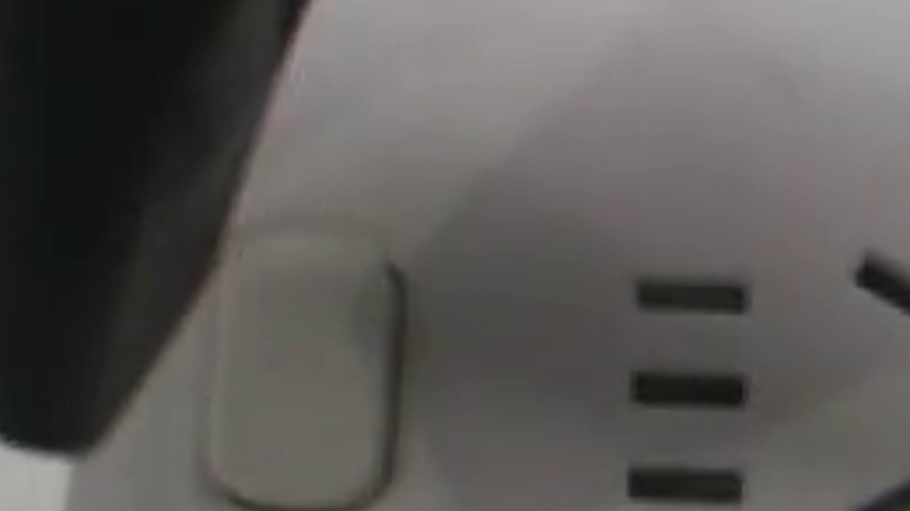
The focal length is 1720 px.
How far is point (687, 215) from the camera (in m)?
0.11
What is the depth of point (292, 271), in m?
0.11
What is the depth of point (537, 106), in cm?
11.1
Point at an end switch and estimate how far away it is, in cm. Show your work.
Pixel: (302, 376)
Endpoints: (207, 369), (399, 381)
Size in pixels = √((399 − 207)² + (381 − 369)²) = 192 px
Real size ≈ 1.2 cm
Depth = focal length × real size ÷ size in pixels = 1720 × 1.2 ÷ 192 = 10.8 cm
